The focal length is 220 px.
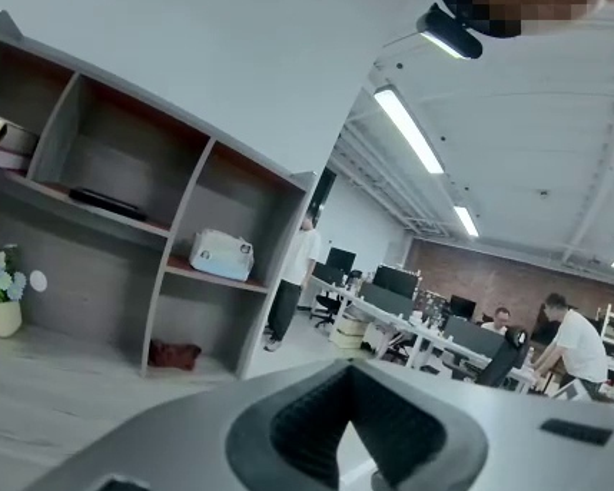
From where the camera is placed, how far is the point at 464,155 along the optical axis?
84.67 inches

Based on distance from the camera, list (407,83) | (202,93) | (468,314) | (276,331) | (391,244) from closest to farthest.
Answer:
1. (202,93)
2. (407,83)
3. (276,331)
4. (468,314)
5. (391,244)

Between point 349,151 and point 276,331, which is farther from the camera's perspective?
point 349,151

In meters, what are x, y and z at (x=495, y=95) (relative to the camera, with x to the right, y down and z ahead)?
(1.527, -1.334, 1.200)

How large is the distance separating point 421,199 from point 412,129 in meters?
2.534

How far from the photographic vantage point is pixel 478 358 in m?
1.395

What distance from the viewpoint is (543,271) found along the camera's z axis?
2.921 m

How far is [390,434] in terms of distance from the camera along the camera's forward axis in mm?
66

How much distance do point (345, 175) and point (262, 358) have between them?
359.4 centimetres

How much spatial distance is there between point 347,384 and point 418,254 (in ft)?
19.011

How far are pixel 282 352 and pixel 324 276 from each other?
1660 mm

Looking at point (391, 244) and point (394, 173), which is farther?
point (391, 244)

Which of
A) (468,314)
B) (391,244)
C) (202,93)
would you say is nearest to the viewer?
(202,93)

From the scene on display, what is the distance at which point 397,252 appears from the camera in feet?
16.757

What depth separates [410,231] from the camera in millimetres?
5135

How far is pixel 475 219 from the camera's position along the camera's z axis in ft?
11.655

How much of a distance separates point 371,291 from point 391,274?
35.6 cm

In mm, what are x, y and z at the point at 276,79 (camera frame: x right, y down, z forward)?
(-102, -484, 556)

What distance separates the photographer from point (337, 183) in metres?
4.167

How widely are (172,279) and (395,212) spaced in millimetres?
4630

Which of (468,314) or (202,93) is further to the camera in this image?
(468,314)

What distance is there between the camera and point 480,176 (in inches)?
91.99

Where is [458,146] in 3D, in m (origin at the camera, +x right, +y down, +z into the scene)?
(1.768, -1.233, 2.078)
